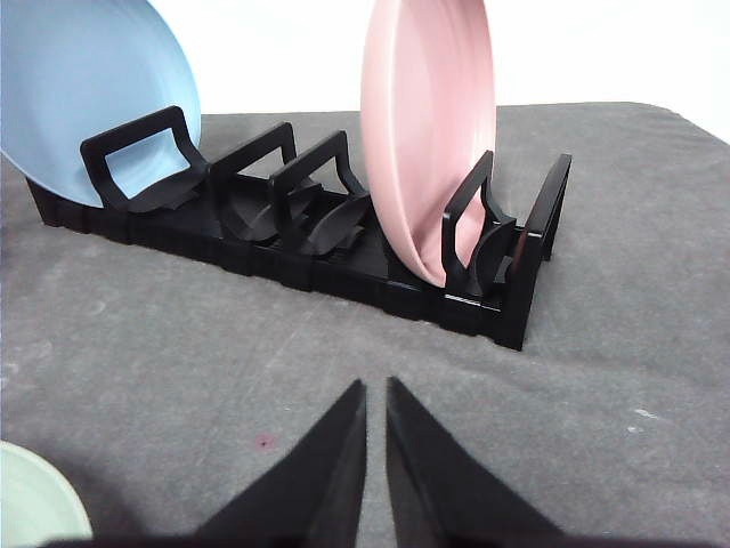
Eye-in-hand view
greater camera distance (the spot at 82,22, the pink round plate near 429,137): the spot at 82,22
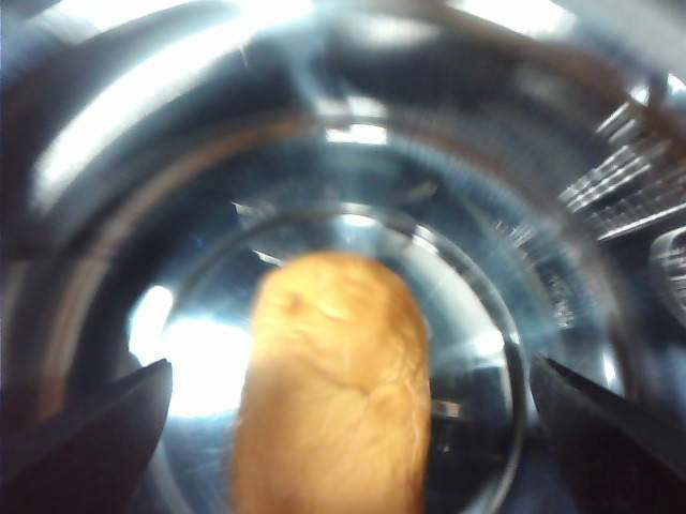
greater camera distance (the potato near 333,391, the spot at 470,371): the spot at 470,371
